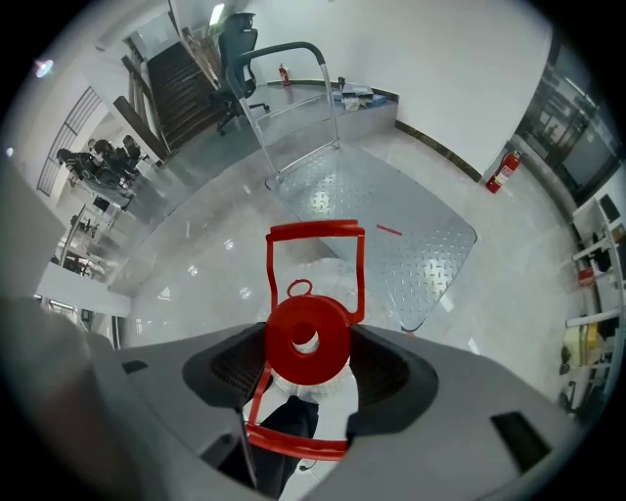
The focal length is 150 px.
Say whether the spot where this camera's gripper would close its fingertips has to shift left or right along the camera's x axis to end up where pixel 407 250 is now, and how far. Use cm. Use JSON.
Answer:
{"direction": "right", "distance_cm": 38.4}

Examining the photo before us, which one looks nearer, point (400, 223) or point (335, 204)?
point (400, 223)

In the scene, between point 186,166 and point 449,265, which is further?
point 186,166

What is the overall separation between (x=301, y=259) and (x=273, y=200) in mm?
516

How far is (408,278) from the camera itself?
19.23 inches

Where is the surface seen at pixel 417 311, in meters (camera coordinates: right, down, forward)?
(0.369, 0.211, 0.439)

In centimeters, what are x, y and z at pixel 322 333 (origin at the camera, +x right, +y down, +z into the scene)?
(0.6, 5.0, 8.4)

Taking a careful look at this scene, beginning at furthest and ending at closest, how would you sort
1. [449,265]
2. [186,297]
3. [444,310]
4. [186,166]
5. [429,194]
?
[186,166], [186,297], [429,194], [444,310], [449,265]

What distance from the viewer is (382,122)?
112.0cm

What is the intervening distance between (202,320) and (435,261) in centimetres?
125.6

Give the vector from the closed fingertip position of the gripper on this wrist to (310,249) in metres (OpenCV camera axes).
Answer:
(-0.005, -0.069, 0.716)

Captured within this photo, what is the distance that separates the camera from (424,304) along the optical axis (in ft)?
1.45

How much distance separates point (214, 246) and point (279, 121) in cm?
87.3

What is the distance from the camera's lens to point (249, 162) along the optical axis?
0.90 m

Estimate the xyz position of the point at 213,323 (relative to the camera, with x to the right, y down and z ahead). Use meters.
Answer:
(-0.588, 0.425, 0.735)

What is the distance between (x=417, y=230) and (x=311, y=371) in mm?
677

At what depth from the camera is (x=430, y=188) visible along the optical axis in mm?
847

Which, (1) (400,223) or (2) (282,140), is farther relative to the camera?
(2) (282,140)

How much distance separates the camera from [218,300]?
78.4 cm

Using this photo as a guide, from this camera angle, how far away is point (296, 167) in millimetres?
832

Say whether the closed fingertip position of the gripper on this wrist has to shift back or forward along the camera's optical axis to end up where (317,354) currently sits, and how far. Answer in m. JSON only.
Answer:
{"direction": "back", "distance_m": 0.026}

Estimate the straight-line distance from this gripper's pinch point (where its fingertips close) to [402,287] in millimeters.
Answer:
507

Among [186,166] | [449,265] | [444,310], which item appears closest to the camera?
[449,265]

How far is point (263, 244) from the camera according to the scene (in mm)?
885

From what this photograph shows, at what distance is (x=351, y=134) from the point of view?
3.585ft

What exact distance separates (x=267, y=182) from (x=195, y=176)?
0.66 meters

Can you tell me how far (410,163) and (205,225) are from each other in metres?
1.72
